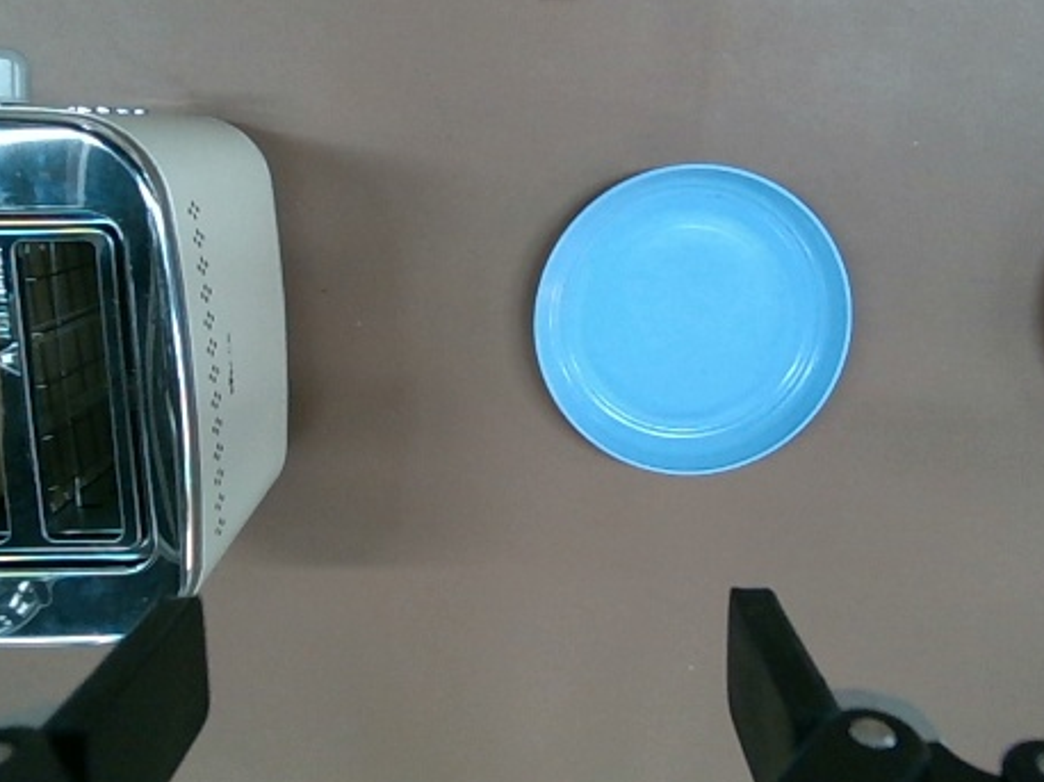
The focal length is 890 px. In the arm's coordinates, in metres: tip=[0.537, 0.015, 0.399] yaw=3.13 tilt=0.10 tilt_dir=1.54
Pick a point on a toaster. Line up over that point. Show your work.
Toaster: at (215, 338)
Spot straight below the gripper: (513, 259)
Offset right in the picture: about -0.142 m
Offset up in the picture: about -0.012 m
Picture right, in the arm's axes = (cos(yaw), sin(yaw)) = (cos(3.13), sin(3.13)) = (-1.000, 0.012)
Picture up, in the arm's axes = (-sin(yaw), cos(yaw)) = (-0.012, -1.000)
Move = offset right * picture right + offset up * picture up = -0.142 * (-1.000, 0.012) + (-0.012) * (-0.012, -1.000) = (0.142, 0.010) m
Target = tip + move = (0.537, 0.015) + (0.142, 0.010) = (0.679, 0.025) m
Distance to move = sqrt(0.142^2 + 0.010^2) = 0.142 m
Lined up already (within 0.02 m)? 0.142 >= 0.02, so no
